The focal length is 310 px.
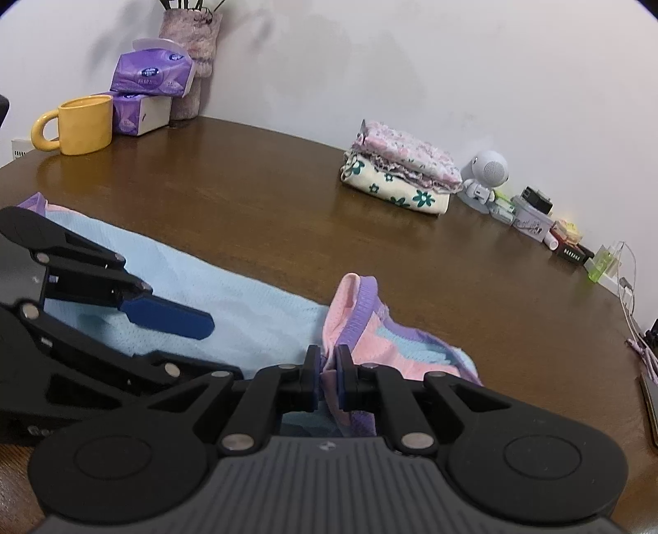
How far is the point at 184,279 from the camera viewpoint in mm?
198

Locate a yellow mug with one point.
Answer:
(80,123)

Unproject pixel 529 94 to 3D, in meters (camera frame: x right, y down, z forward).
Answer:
(0.447, -0.412, 0.484)

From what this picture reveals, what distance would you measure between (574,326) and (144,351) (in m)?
0.516

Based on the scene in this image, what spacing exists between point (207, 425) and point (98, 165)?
0.414 metres

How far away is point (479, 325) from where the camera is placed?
0.910 ft

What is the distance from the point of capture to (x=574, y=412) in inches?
8.45

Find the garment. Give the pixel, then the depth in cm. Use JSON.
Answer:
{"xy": [247, 304], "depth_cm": 19.9}

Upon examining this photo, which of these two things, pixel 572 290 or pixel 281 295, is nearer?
pixel 281 295

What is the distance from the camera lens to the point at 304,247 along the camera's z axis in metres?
0.290

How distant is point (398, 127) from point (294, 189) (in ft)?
1.140

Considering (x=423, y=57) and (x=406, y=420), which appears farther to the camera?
(x=423, y=57)

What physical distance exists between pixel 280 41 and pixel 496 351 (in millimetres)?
662

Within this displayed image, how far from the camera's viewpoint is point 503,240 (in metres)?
0.500

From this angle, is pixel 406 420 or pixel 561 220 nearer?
pixel 406 420

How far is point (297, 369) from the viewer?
4.16 inches

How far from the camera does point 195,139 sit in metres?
0.447

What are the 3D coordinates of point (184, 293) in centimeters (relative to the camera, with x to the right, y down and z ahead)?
(-9.7, 1.0, 19.0)

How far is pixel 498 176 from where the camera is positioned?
21.42 inches
